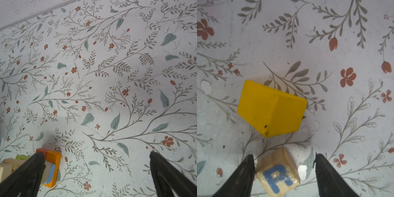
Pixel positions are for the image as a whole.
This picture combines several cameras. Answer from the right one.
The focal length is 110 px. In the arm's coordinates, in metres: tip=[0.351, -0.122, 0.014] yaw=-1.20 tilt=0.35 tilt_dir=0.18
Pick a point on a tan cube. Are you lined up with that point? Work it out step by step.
Tan cube: at (277, 176)
Spot straight below the gripper: (285, 161)
Error right in the picture ≈ -0.007 m
Error up in the picture ≈ -0.011 m
Picture right, in the arm's axes = (cos(yaw), sin(yaw)) = (cos(-1.20), sin(-1.20)) = (0.362, -0.932)
Picture up, in the arm's axes = (-sin(yaw), cos(yaw)) = (0.932, 0.362)
Move = error right · picture right + error up · picture up = -0.007 · (0.362, -0.932) + (-0.011) · (0.932, 0.362) = (-0.013, 0.003) m
Target = tip + move = (0.351, -0.122) + (-0.013, 0.003) = (0.338, -0.119) m
Distance to move = √((-0.013)² + 0.003²) = 0.013 m
Lined up (within 0.02 m)? 0.013 < 0.02, so yes
